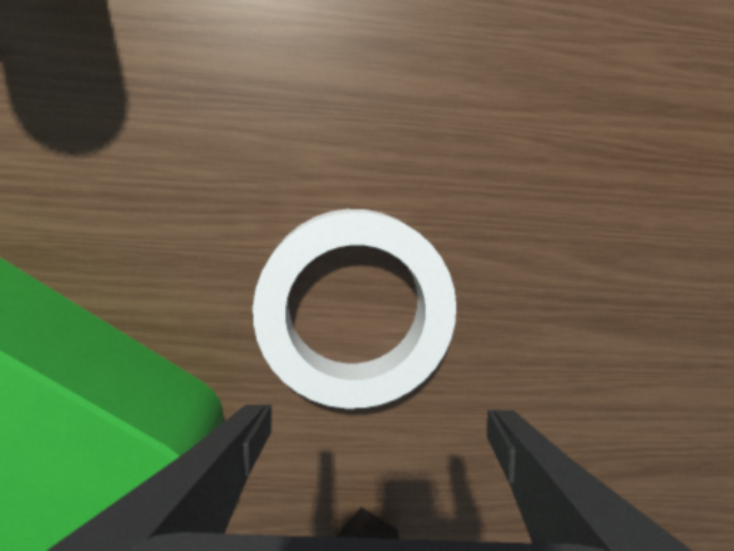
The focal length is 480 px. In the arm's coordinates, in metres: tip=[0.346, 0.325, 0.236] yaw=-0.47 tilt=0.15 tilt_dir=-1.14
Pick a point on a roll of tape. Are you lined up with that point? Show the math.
Roll of tape: at (366, 375)
Where the gripper would land: (352, 302)
Gap right in the picture ≈ 0.007 m
Gap up in the picture ≈ -0.038 m
Picture right, in the arm's axes = (cos(yaw), sin(yaw)) = (cos(-0.47), sin(-0.47)) = (0.892, -0.453)
Picture up, in the arm's axes = (-sin(yaw), cos(yaw)) = (0.453, 0.892)
Move = gap right * picture right + gap up * picture up = 0.007 * (0.892, -0.453) + (-0.038) * (0.453, 0.892) = (-0.011, -0.037) m
Goal = tip + move = (0.346, 0.325) + (-0.011, -0.037) = (0.335, 0.288) m
Distance to move = sqrt((-0.011)^2 + (-0.037)^2) = 0.039 m
Lined up (within 0.02 m)? 0.039 >= 0.02, so no
